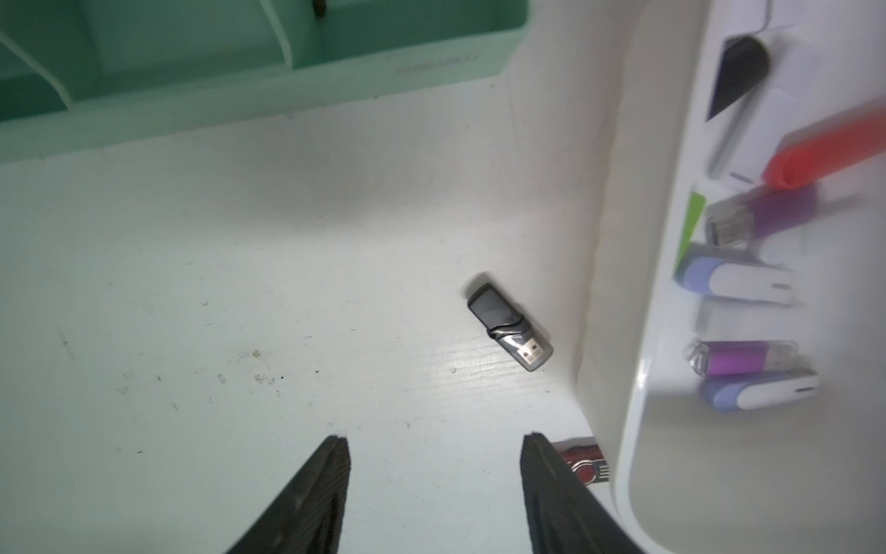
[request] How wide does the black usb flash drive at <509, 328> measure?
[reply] 1.9 cm.
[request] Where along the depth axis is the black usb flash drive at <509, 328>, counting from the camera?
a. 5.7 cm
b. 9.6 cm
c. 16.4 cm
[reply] c
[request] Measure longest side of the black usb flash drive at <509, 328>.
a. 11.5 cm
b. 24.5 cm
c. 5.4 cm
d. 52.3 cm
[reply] c
